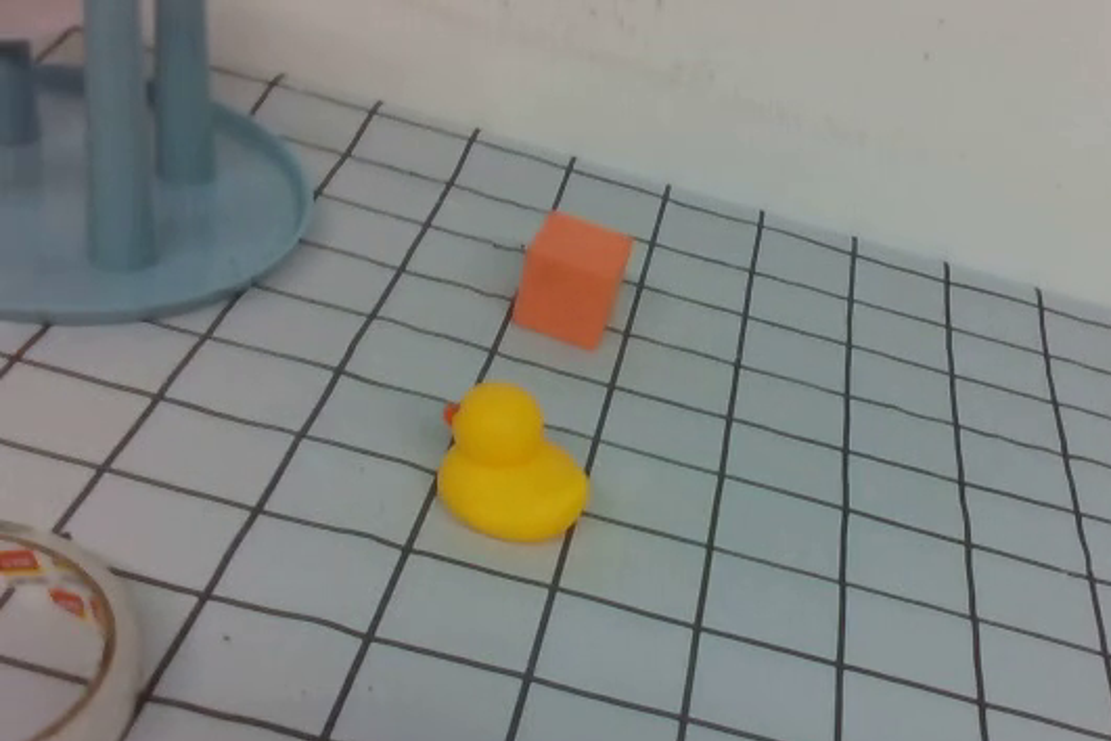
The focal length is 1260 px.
the yellow duck how wide
Tell me briefly.
=> It's about 4.0 cm across.
What's the depth to the yellow duck? Tell me briefly.
=> Its depth is about 40.4 cm.
